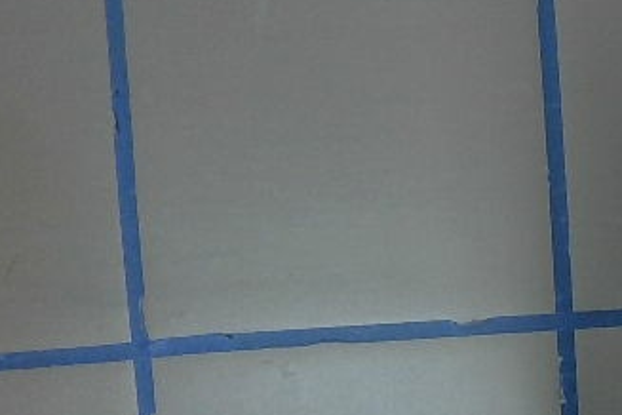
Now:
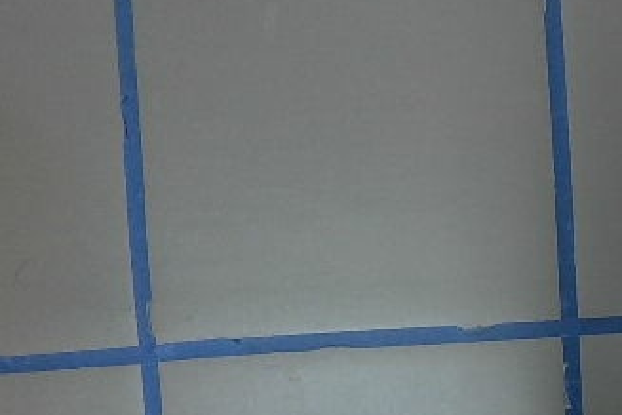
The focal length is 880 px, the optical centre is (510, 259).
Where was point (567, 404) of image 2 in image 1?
[562, 398]
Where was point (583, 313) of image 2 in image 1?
[577, 306]
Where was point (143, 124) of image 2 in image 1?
[134, 119]
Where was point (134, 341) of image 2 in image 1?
[126, 337]
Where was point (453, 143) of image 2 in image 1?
[446, 136]
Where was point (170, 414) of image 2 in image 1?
[164, 410]
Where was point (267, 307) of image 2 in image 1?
[260, 302]
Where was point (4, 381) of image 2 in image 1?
out of view
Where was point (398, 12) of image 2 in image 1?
[390, 4]
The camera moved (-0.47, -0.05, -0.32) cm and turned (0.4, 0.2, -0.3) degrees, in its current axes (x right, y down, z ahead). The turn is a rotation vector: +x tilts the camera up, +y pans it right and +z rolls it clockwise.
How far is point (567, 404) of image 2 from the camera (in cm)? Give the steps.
In image 1: (562, 398)
Lens distortion: small
Corrected for the turn = (562, 398) rotated by (-0.4, -0.2, 0.3) degrees = (558, 405)
Disparity in x = 558 - 567 = -9 px, too small to triangulate
Estimated depth ≈ 50.7 cm
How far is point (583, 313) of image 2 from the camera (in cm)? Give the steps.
In image 1: (577, 306)
Lens distortion: small
Corrected for the turn = (577, 306) rotated by (-0.4, -0.2, 0.3) degrees = (574, 312)
Disparity in x = 574 - 583 = -9 px, too small to triangulate
Estimated depth ≈ 50.6 cm
